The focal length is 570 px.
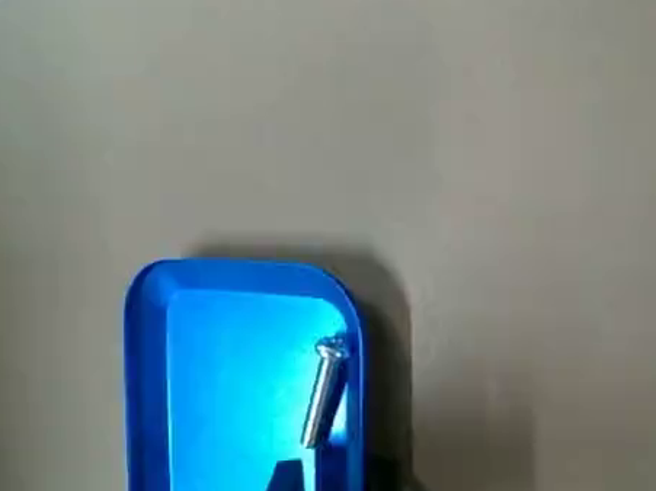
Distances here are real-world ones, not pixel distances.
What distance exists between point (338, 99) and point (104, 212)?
0.10m

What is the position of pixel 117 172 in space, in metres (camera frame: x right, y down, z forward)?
(-0.075, -0.026, 0.210)

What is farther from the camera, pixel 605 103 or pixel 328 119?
pixel 328 119

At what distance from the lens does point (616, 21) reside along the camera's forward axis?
0.408 feet

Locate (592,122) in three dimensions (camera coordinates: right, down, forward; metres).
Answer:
(0.061, -0.028, 0.127)

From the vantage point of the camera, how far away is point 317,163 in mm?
166

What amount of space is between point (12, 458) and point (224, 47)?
0.651 feet

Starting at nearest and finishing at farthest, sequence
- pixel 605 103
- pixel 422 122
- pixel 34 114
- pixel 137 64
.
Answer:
pixel 605 103 → pixel 422 122 → pixel 137 64 → pixel 34 114

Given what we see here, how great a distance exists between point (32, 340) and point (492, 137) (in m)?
0.20

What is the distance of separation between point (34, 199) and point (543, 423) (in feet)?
0.69

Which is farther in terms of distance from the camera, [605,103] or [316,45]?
[316,45]

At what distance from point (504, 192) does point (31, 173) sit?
0.623 ft

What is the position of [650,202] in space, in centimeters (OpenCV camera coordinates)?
(7.1, -1.0, 12.0)

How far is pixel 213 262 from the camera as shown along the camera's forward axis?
17.0 centimetres

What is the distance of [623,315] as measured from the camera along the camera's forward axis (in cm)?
12.3

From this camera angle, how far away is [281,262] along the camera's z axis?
0.16m

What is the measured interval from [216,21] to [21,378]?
0.554ft

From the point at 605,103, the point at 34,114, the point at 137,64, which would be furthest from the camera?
the point at 34,114

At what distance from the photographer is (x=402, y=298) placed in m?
0.15

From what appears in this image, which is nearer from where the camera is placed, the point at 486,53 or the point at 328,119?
the point at 486,53

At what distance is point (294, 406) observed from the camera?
16.4cm

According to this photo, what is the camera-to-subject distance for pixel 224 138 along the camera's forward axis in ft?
0.60

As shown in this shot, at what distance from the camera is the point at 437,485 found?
14.6 cm
